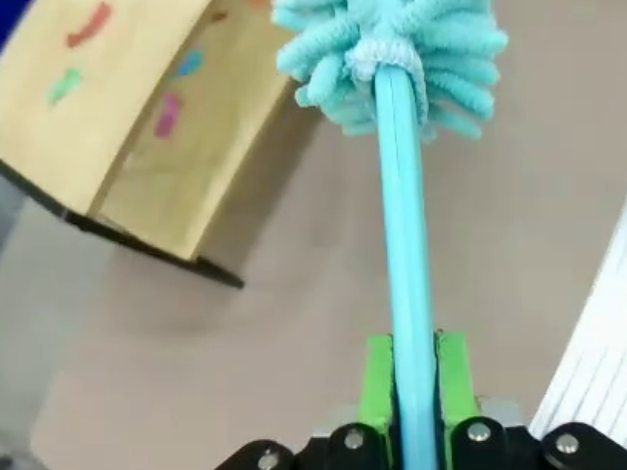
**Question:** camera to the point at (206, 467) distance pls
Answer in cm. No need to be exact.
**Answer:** ~68 cm

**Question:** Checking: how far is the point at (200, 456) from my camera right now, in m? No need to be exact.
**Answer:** ~0.68 m

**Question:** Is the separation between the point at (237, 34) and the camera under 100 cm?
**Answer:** yes

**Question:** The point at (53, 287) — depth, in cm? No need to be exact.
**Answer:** ~188 cm

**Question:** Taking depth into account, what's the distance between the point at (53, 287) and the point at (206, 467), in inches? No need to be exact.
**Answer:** ~57 in

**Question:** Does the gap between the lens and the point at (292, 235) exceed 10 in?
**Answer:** yes

